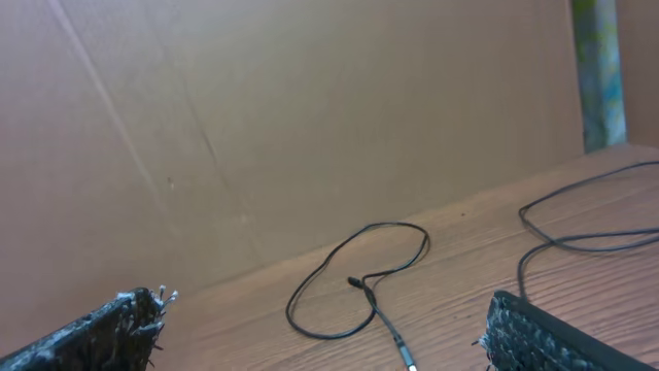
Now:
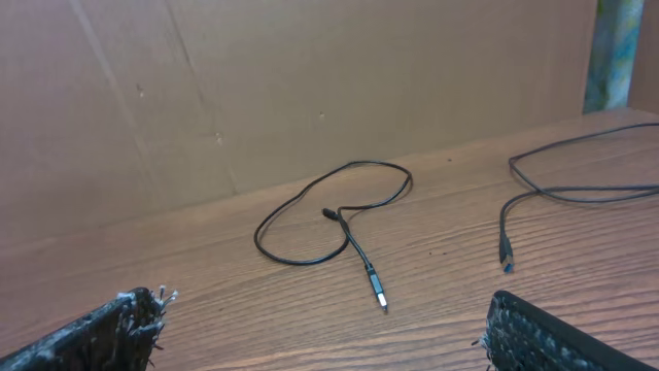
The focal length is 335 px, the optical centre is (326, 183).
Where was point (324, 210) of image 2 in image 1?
[349, 279]
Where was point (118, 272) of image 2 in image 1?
[161, 359]
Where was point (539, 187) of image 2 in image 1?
[551, 237]
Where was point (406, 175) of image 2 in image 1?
[423, 234]
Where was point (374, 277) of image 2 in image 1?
[403, 349]
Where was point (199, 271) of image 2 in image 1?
[237, 352]
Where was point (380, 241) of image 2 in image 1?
[406, 308]
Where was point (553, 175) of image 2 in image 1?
[564, 223]
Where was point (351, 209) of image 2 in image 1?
[375, 276]
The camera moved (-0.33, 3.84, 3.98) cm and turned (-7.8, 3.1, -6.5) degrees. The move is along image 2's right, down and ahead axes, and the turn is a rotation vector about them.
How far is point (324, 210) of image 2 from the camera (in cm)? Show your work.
In image 1: (349, 279)
Lens distortion: small
With the camera's turn undone = (349, 279) rotated by (7.8, -3.1, 6.5) degrees = (322, 232)
Shift in y = 232 - 210 = 22 px
Pixels from centre = 232 - 183 = 49 px
Depth = (focal length * move down - pixels from centre * move ahead) / shift = (335 * 3.84 - 49 * 3.98) / 22 = (1286.4 - 195.02) / 22 = 1091.38 / 22 = 49.6 cm
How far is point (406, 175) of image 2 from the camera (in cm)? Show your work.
In image 1: (423, 234)
Lens distortion: small
With the camera's turn undone = (423, 234) rotated by (7.8, -3.1, 6.5) degrees = (399, 197)
Shift in y = 197 - 175 = 22 px
Pixels from centre = 197 - 183 = 14 px
Depth = (focal length * move down - pixels from centre * move ahead) / shift = (335 * 3.84 - 14 * 3.98) / 22 = (1286.4 - 55.72) / 22 = 1230.68 / 22 = 55.9 cm
